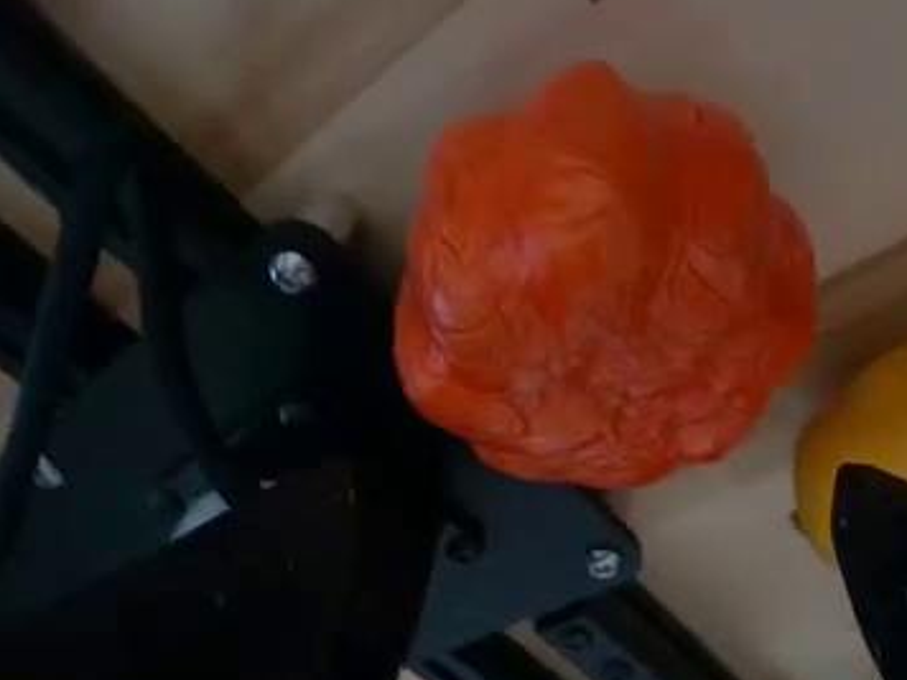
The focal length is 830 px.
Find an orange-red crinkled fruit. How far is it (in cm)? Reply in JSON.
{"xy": [599, 276], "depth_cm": 12.2}
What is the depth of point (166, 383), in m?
0.18
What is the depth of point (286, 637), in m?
0.08
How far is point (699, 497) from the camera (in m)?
0.23
